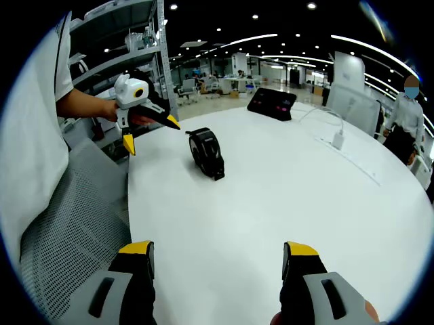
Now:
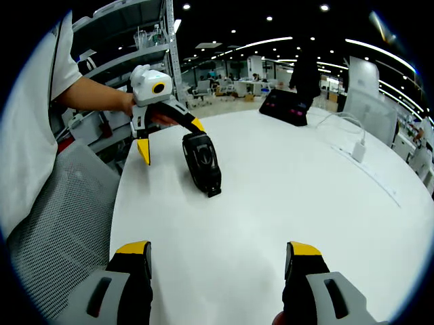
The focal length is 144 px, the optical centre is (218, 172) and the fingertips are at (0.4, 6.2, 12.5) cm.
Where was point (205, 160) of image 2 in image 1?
[213, 150]
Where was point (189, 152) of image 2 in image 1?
[198, 144]
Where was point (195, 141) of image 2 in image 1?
[202, 135]
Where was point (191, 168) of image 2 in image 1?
[198, 158]
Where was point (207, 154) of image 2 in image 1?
[213, 145]
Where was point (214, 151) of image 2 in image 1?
[217, 143]
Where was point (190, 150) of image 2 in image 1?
[199, 143]
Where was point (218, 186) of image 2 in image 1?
[222, 171]
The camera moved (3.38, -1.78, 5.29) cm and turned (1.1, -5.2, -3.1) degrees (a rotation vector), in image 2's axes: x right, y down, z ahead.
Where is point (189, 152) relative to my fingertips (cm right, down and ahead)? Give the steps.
In image 1: (198, 144)
Lens distortion: small
Corrected for the turn = (198, 144) rotated by (-1.1, 5.2, 3.1) degrees = (213, 146)
Disparity in x = 213 - 189 = 24 px
Pixels from centre = 213 - 218 = -5 px
Depth = (focal length * move right - pixels from centre * move ahead) / disparity = (144 * 3.38 - (-5) * 5.29) / 24 = (486.72 - (-26.45)) / 24 = 513.17 / 24 = 21.4 cm
Right of the camera ~ -4.4 cm
Down from the camera ~ -3.1 cm
From the fingertips = (right, down, depth) - fingertips = (-4.4, -3.1, 21.4) - (0.4, 6.2, 12.5) = (-4.8, -9.3, 8.9) cm
Is that point where the fingertips would close? no
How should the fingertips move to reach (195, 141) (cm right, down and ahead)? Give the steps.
In image 1: (202, 135)
Lens distortion: small
Corrected for the turn = (202, 135) rotated by (-1.1, 5.2, 3.1) degrees = (217, 138)
Disparity in x = 217 - 195 = 22 px
Pixels from centre = 217 - 218 = -1 px
Depth = (focal length * move right - pixels from centre * move ahead) / disparity = (144 * 3.38 - (-1) * 5.29) / 22 = (486.72 - (-5.29)) / 22 = 492.01 / 22 = 22.4 cm
Right of the camera ~ -3.7 cm
Down from the camera ~ -5.0 cm
From the fingertips = (right, down, depth) - fingertips = (-3.7, -5.0, 22.4) - (0.4, 6.2, 12.5) = (-4.1, -11.2, 9.9) cm
Is that point where the fingertips would close? no
